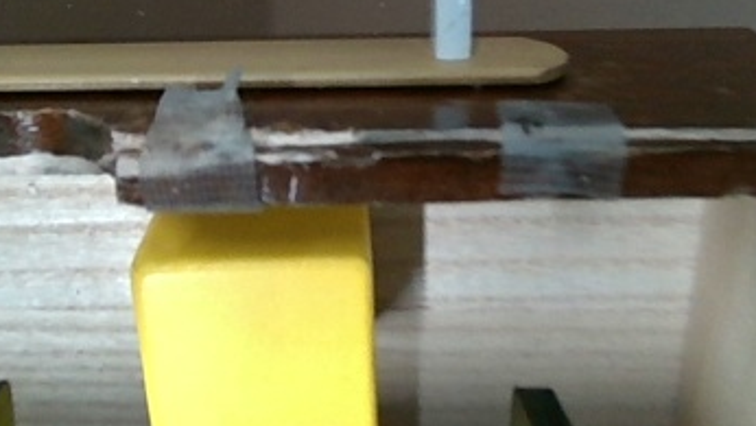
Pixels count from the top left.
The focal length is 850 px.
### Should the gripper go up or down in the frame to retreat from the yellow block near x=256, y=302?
Down

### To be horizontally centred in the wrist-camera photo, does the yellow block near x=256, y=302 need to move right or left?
Right

